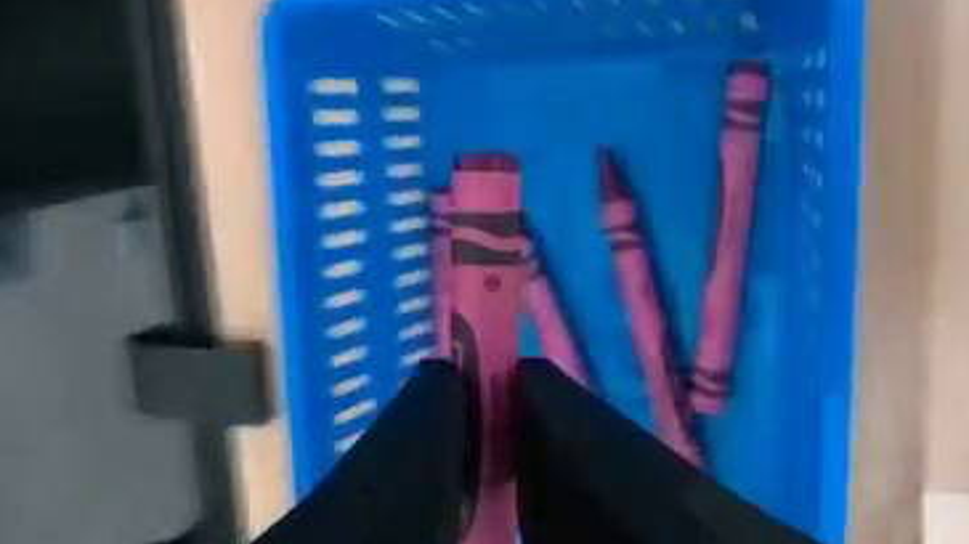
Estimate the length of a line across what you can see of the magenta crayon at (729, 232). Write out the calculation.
Real size ≈ 7.7 cm
Endpoints: (706, 412), (751, 62)
Size in the image = √((751 − 706)² + (412 − 62)²) = 353 px
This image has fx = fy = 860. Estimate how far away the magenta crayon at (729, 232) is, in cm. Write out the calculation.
Depth = focal length × real size / size in the image = 860 × 7.7 / 353 = 18.8 cm
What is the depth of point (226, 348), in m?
0.259
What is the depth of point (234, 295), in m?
0.263
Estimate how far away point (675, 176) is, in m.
0.196
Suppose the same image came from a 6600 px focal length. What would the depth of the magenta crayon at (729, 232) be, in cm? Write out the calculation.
Depth = focal length × real size / size in the image = 6600 × 7.7 / 353 = 144.0 cm
